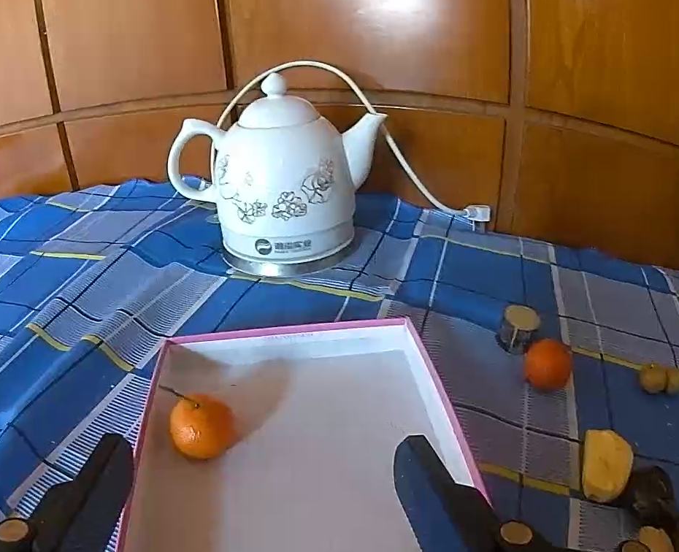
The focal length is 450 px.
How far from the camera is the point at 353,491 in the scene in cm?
23.8

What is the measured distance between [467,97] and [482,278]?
9.12 inches

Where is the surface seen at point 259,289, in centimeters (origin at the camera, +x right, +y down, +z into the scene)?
(-7.7, 1.3, 43.0)

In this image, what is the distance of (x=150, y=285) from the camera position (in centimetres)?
42.3

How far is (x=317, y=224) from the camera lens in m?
0.440

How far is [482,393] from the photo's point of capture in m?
0.313

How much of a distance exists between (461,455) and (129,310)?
0.307 meters

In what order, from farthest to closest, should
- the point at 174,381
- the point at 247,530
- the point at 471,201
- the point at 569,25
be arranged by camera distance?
the point at 471,201 → the point at 569,25 → the point at 174,381 → the point at 247,530

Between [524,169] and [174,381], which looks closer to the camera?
[174,381]

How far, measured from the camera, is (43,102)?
677mm

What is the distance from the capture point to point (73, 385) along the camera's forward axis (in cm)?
28.8

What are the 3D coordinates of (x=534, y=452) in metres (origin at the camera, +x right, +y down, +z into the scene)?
(0.136, 0.112, 0.265)

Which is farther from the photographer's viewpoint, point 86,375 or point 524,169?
point 524,169

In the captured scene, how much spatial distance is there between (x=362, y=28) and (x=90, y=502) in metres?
0.569

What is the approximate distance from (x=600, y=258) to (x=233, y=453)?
49.4 centimetres

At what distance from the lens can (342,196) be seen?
448 mm

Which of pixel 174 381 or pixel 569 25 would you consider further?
pixel 569 25

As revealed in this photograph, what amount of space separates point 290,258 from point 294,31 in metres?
0.315

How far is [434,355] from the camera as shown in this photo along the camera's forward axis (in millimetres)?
345

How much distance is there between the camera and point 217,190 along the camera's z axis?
447 mm

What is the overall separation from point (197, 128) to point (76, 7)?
1.432 ft

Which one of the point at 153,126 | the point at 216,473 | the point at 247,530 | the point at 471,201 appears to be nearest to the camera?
the point at 247,530

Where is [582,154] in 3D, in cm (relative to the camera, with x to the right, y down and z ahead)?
(31.5, -15.9, 50.0)
